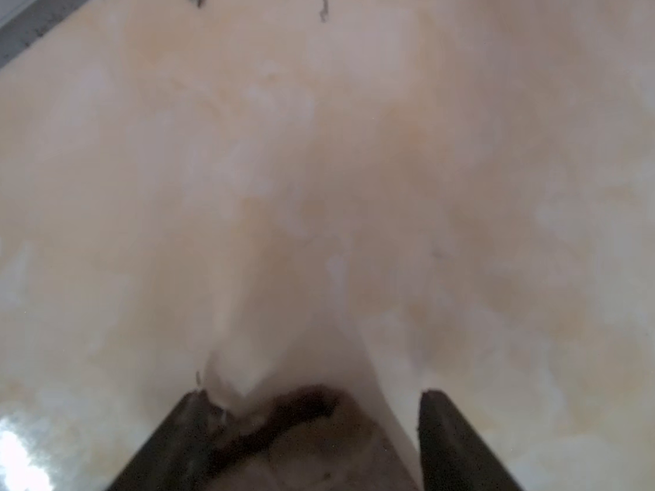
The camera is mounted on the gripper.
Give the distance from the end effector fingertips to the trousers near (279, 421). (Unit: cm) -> 1
